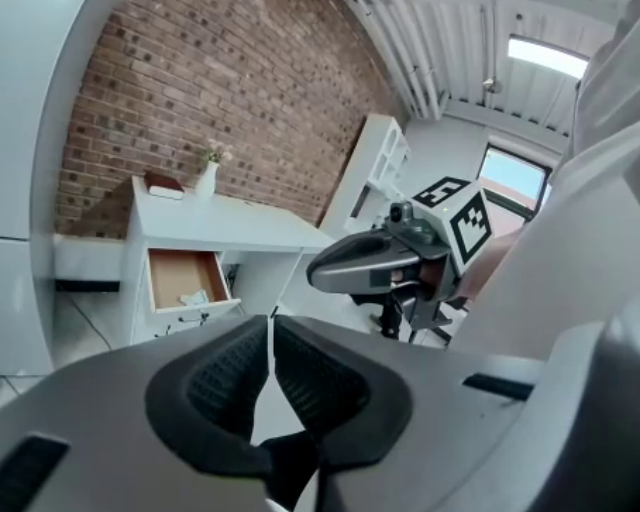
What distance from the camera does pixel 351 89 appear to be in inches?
67.38

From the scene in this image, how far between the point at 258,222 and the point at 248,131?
25.57 inches

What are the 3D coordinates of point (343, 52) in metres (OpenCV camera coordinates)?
(0.299, -1.751, 1.379)

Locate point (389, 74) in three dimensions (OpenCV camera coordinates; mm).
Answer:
(968, -2135, 2018)

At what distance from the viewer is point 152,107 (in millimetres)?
703

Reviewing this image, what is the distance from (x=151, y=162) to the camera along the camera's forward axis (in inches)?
34.08

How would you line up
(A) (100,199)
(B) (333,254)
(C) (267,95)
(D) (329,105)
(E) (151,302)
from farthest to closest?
(D) (329,105) → (C) (267,95) → (A) (100,199) → (E) (151,302) → (B) (333,254)

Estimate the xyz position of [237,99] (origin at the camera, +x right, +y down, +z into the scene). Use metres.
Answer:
(-0.486, -0.970, 1.022)

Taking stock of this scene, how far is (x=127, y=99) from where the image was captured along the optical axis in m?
0.583

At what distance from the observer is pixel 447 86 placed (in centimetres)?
233.6

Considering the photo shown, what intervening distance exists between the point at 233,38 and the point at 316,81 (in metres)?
0.790

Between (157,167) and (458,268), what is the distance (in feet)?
4.464

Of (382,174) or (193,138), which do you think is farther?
(382,174)

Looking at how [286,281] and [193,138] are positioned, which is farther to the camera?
[286,281]

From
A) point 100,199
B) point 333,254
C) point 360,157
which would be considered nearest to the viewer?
point 333,254

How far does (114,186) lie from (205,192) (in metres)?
0.529

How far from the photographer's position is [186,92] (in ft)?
2.563

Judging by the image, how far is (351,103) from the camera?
182.5 centimetres

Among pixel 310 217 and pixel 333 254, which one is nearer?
pixel 333 254

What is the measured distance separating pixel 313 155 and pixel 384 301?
6.067 ft

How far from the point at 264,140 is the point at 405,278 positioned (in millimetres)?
1500

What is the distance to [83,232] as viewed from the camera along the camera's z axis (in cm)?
75.5

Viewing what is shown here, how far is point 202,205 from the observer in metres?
0.990
